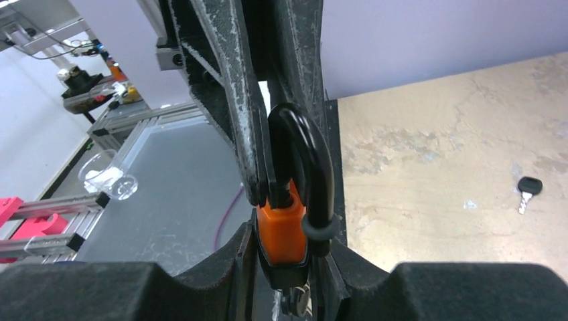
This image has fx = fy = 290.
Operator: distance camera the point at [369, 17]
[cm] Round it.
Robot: 59 cm or so.
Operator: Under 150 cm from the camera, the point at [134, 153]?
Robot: yes
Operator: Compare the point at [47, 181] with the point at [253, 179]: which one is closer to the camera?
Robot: the point at [253, 179]
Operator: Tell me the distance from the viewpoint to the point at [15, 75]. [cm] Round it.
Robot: 220 cm.
